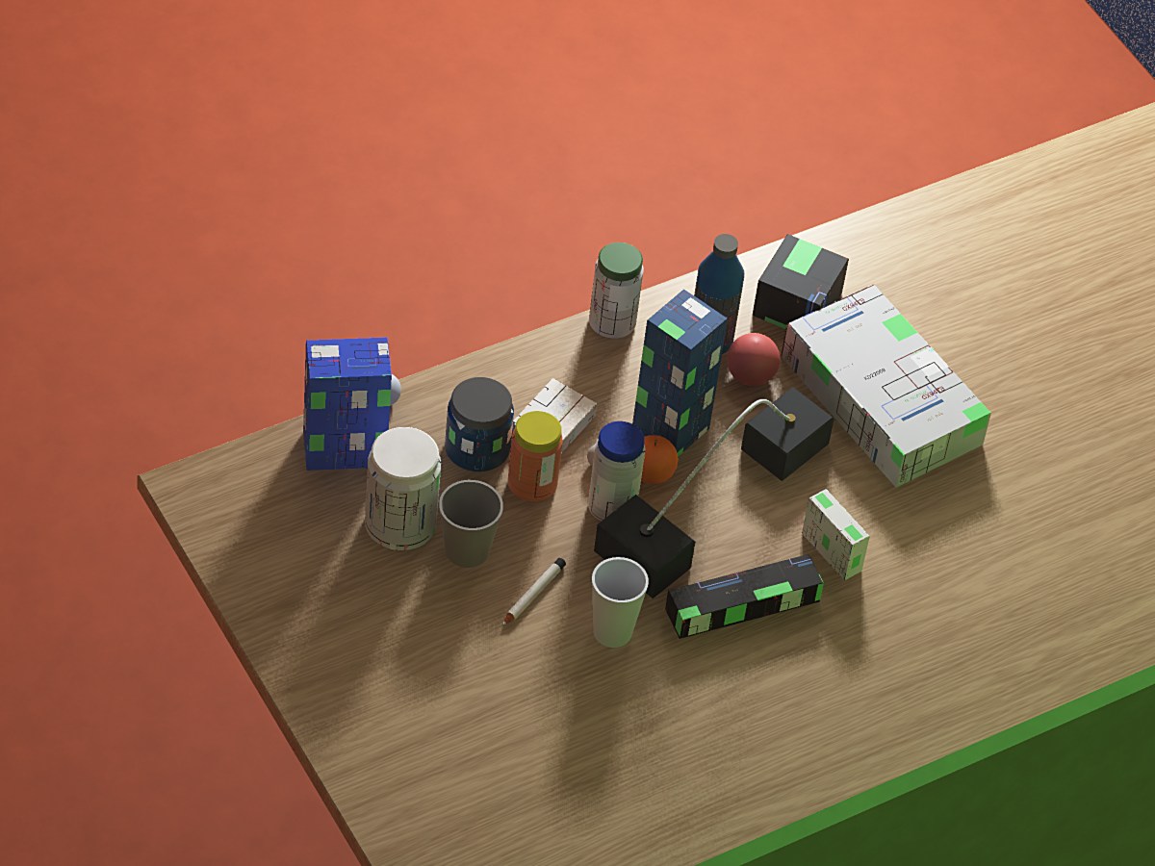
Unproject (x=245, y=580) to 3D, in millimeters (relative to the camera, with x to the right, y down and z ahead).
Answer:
(-395, 176, 4275)

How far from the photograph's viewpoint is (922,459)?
443.1 centimetres

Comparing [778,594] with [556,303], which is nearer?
[778,594]

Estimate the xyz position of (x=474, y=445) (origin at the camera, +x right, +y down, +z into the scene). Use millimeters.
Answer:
(-125, 15, 4362)

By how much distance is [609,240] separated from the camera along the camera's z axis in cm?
555.2

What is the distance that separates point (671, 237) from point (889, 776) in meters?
1.579

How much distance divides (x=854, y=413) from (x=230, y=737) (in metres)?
1.034

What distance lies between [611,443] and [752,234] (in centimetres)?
136.3

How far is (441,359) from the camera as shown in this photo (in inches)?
211.48

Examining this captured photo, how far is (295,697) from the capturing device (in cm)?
417.4

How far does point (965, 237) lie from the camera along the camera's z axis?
472.4cm

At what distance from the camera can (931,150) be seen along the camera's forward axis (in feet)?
18.798

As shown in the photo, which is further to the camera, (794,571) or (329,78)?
(329,78)

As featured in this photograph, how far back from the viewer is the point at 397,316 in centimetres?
542.0

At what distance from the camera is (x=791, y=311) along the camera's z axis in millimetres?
4566

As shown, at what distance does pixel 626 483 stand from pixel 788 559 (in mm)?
216

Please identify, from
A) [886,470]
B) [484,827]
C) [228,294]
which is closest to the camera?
[484,827]
